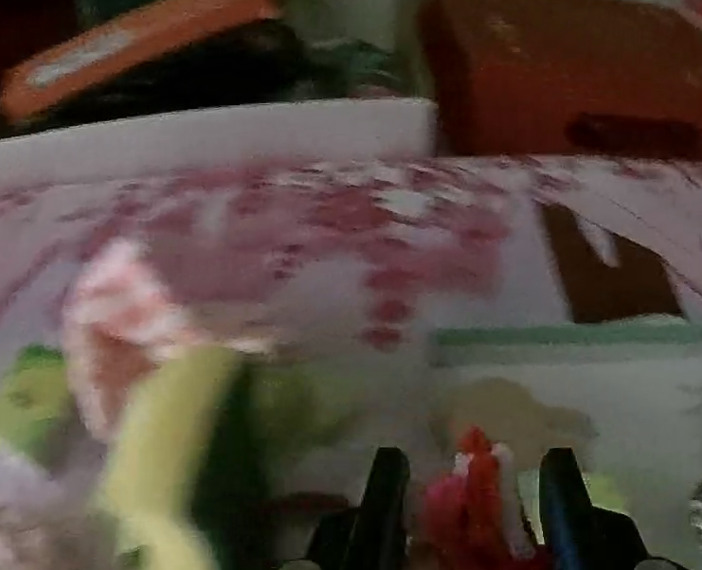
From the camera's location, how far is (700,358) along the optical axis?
28.9 centimetres

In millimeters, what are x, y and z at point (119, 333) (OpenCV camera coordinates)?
(-101, 20, 240)

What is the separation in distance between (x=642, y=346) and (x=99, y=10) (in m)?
0.652

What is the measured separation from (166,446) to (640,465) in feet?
0.725

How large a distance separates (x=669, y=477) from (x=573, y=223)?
0.192 metres

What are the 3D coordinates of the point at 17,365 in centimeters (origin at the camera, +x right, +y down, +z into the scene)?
(-18.6, 4.0, 28.1)

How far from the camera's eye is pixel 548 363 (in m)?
0.296

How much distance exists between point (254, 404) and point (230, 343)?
0.109 feet

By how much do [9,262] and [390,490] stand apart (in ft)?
1.211

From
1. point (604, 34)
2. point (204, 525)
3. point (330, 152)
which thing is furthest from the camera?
point (604, 34)

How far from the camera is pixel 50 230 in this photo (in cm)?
38.6

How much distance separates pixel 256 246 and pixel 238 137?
109 mm

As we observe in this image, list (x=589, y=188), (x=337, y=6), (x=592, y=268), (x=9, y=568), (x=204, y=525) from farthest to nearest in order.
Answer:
1. (x=337, y=6)
2. (x=589, y=188)
3. (x=592, y=268)
4. (x=9, y=568)
5. (x=204, y=525)

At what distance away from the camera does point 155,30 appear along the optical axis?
37.0 cm

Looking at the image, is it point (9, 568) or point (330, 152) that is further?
point (330, 152)

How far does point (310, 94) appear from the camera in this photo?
549 mm

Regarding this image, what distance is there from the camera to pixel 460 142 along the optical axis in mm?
503

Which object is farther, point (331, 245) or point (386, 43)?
point (386, 43)

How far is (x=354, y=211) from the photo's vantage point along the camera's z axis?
38.8 cm

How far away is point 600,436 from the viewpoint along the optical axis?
266mm

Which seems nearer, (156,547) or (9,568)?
(156,547)

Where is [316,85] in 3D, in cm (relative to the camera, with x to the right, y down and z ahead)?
(-3.9, -19.7, 55.8)

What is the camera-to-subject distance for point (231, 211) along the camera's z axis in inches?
15.45
